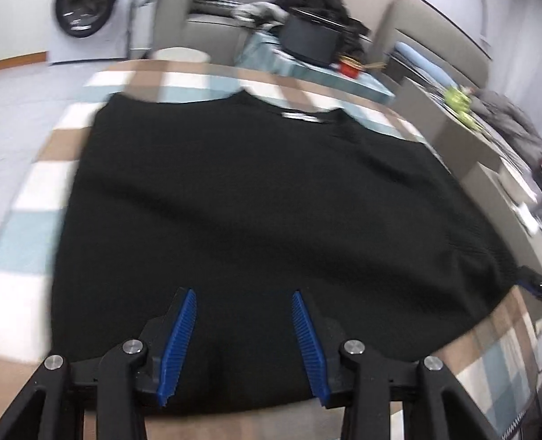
(1) Give an estimate of the distance between the spot at (273, 384) and the spot at (197, 127).
[A] 29.6 cm
[B] 19.2 cm
[C] 45.7 cm
[D] 70.6 cm
Solution: [A] 29.6 cm
(2) Camera-to-spot at (276, 423) range?
[A] 6.8 cm
[B] 14.9 cm
[C] 10.1 cm
Solution: [B] 14.9 cm
(3) How far is the spot at (398, 232) from where the picture was taken?
[A] 62.3 cm
[B] 121.3 cm
[C] 16.4 cm
[D] 32.0 cm
Solution: [D] 32.0 cm
(4) Tell me how far into the scene the spot at (197, 127) sits, measured from the camera.
[A] 32.4 cm
[B] 19.2 cm
Solution: [A] 32.4 cm
